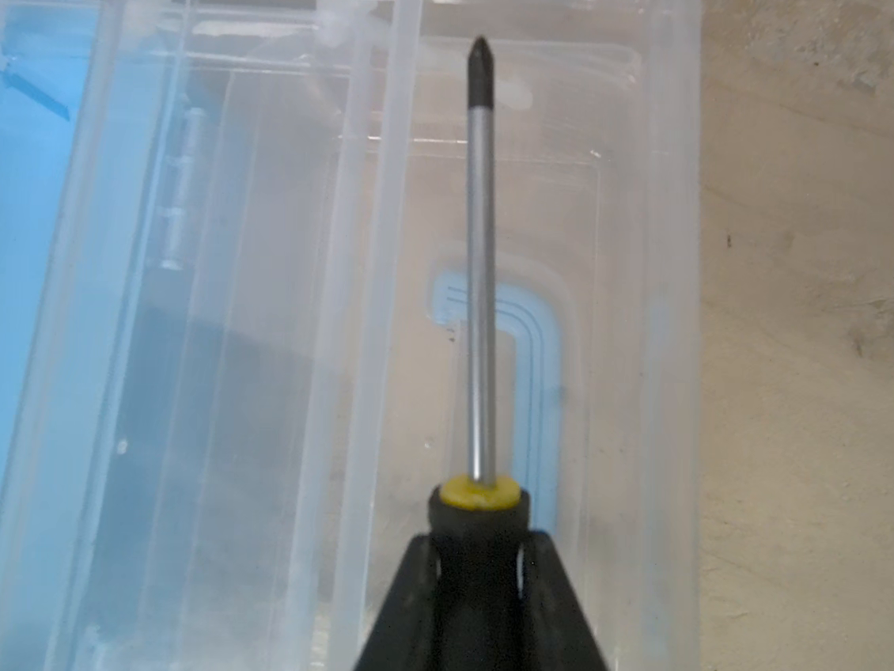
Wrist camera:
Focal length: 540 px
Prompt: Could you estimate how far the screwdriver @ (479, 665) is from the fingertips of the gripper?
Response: 19 mm.

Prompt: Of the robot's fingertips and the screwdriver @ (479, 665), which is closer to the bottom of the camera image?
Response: The screwdriver @ (479, 665).

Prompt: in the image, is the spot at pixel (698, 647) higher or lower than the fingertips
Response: Lower.

